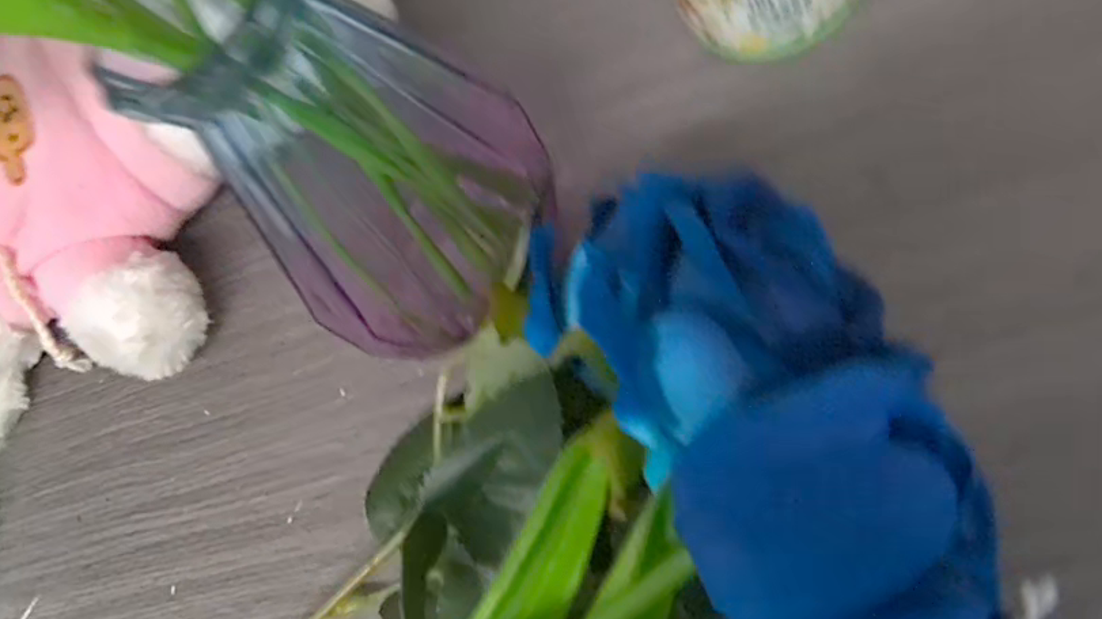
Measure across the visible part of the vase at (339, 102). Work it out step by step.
True span ≈ 6.0 cm
Edge pixels: (248, 212), (399, 30)
Span in pixels = sqrt((399 - 248)^2 + (212 - 30)^2) = 236 px
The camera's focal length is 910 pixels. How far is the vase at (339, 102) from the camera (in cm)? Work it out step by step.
Distance = focal length * true span / span in pixels = 910 * 6.0 / 236 = 23.1 cm
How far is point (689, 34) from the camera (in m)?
0.317
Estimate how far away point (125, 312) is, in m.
0.342
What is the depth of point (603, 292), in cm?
18.6
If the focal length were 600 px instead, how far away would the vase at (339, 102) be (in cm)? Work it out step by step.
Distance = focal length * true span / span in pixels = 600 * 6.0 / 236 = 15.3 cm
